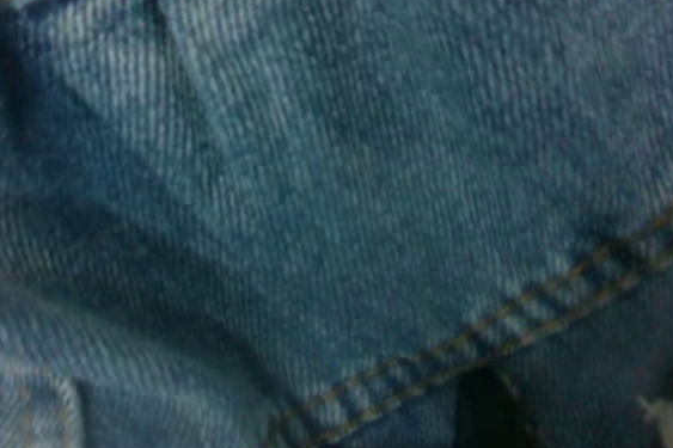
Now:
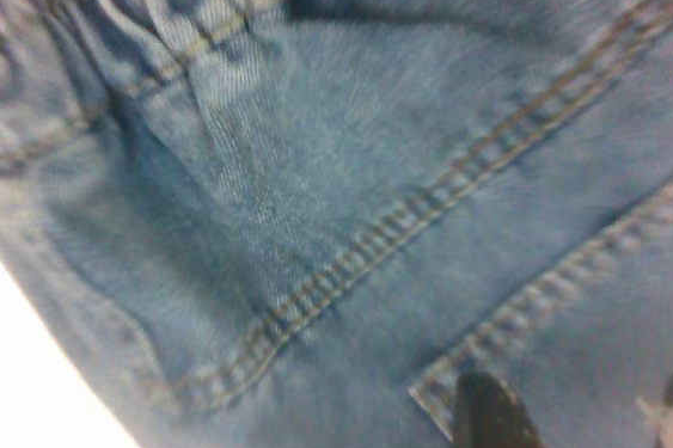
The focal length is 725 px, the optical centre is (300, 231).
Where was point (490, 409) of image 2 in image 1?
on the gripper
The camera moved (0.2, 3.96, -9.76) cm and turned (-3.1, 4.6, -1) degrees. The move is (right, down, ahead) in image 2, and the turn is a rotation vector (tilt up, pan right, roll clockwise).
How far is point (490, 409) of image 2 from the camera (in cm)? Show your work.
Same point in image 1: it moves with the camera, so can't triangulate
Depth by eye ≈ 11.0 cm
